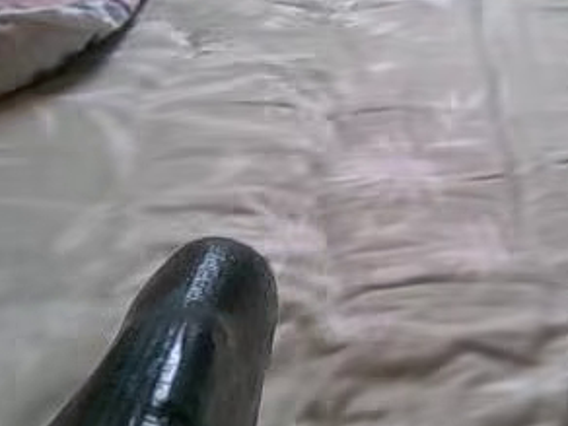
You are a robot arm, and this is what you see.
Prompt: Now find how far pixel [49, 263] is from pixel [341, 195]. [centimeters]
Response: 19.6 cm.

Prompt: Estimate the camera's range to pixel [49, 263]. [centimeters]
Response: 50.7 cm.

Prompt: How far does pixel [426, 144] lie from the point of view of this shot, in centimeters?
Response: 60.3 cm.

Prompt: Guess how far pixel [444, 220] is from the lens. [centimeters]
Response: 52.5 cm.

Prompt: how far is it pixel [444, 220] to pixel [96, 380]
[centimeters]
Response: 47.0 cm.

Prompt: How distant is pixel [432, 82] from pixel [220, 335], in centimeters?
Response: 63.2 cm.

